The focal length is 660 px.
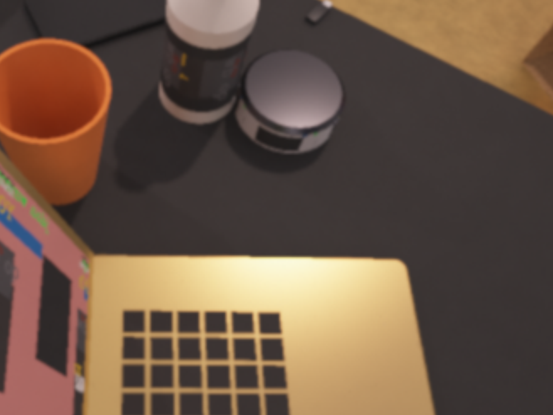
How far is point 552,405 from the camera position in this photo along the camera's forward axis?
501 mm

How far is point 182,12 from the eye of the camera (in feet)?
1.500

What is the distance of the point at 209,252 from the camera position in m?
0.498

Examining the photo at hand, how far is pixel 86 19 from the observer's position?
570mm

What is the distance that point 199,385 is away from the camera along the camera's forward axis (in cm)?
43.7

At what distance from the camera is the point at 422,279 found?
0.526 metres

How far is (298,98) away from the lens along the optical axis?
540mm

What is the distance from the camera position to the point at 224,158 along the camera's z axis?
54.1 cm
